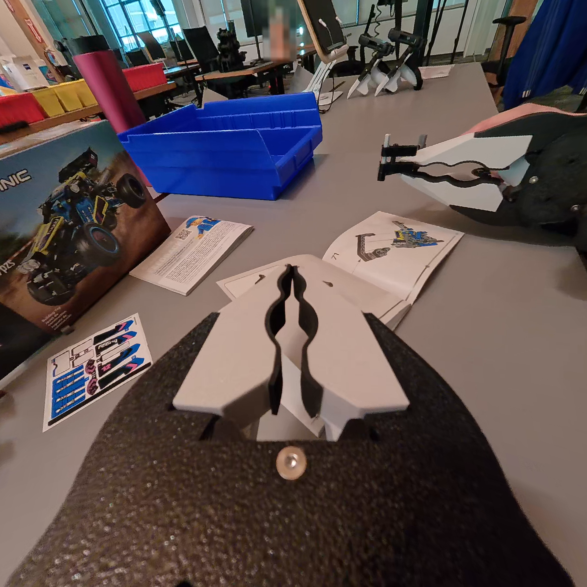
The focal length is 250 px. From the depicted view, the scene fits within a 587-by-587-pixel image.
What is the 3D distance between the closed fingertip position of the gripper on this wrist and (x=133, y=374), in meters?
0.170

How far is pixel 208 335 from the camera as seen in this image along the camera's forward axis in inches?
3.41

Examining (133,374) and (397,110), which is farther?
(397,110)

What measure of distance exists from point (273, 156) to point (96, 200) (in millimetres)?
367

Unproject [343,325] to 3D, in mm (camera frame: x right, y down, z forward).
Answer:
(19, 12, 91)

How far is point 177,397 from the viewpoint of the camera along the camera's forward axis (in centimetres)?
6.6

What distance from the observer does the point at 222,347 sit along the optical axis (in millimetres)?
82

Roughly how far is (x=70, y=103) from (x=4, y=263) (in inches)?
68.38

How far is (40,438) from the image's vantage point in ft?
0.601

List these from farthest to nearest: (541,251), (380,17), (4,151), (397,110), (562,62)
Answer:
(380,17), (562,62), (397,110), (541,251), (4,151)

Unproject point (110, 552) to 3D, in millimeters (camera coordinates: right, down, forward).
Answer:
(-29, 41, 39)

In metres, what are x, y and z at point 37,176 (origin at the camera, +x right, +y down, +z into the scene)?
(-0.227, -0.103, 0.218)

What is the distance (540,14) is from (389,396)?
8.798 ft

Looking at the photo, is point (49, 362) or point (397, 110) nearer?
point (49, 362)

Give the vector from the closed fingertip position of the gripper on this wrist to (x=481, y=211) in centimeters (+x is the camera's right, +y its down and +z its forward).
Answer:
(18.8, -6.8, 9.3)

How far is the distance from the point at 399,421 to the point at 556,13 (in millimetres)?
2638

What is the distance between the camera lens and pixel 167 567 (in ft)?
0.124

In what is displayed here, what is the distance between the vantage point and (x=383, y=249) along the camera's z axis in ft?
0.835

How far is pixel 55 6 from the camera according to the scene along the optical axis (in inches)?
169.85

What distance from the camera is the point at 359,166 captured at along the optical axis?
17.47 inches

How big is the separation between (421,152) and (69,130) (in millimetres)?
346

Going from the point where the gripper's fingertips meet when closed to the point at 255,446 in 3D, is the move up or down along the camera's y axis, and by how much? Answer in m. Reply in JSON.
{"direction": "down", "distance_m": 0.047}

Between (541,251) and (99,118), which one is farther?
(99,118)

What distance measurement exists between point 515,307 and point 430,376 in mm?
196

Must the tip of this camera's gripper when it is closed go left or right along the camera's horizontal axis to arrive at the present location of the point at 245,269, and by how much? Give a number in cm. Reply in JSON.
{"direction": "left", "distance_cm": 5.6}

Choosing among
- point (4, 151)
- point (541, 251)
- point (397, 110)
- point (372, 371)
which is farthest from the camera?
point (397, 110)

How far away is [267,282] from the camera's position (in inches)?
4.56
